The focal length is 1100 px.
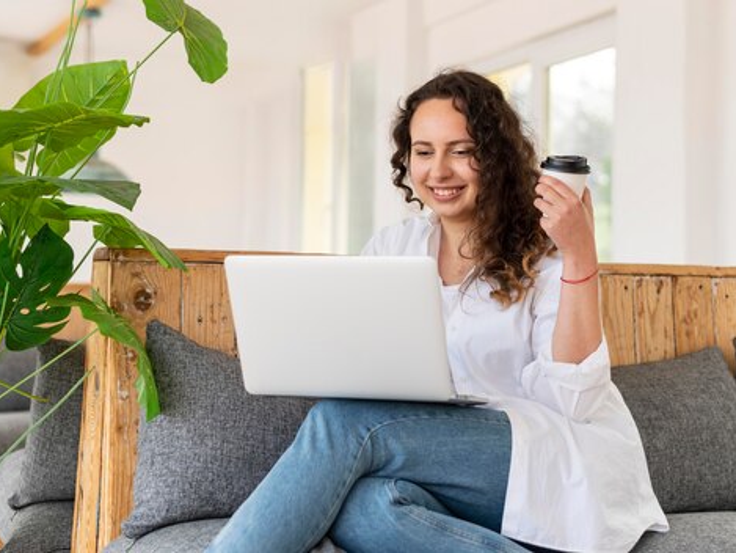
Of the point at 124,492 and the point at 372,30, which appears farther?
the point at 372,30

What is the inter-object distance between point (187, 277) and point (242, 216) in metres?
6.02

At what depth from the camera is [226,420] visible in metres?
1.91

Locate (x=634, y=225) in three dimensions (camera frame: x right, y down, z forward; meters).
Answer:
(1.07, -0.21, 4.40)

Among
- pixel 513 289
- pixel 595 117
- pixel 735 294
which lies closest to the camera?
pixel 513 289

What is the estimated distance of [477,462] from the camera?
5.43 ft

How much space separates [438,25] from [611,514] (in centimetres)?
471

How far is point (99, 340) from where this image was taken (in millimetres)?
2038

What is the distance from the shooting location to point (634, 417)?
216 centimetres

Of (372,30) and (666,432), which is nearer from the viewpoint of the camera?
(666,432)

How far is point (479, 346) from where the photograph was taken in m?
1.91

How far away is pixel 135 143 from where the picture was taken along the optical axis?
789 centimetres

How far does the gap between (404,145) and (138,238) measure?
69 cm

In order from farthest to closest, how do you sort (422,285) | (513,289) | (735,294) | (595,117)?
(595,117) > (735,294) > (513,289) > (422,285)

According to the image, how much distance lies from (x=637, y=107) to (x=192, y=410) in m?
2.98

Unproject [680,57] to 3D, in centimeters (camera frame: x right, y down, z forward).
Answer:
(118, -83, 414)

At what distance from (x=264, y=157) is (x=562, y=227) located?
21.1ft

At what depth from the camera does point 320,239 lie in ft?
24.3

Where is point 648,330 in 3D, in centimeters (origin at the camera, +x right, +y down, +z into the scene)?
(62, 12, 242)

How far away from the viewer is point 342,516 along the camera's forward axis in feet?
5.34

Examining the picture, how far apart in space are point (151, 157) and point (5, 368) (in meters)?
4.43

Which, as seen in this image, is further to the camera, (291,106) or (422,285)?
(291,106)

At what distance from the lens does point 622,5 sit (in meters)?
4.53
